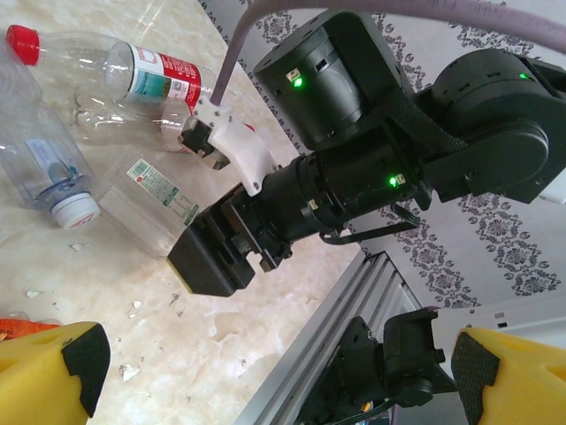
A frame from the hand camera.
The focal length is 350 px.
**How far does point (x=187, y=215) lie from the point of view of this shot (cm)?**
roughly 33.8 cm

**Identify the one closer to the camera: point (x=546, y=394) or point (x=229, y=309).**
point (x=546, y=394)

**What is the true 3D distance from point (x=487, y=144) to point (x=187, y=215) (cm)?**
roughly 25.7 cm

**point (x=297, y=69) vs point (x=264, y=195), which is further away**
point (x=264, y=195)

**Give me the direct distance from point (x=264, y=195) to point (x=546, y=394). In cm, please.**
roughly 20.1 cm

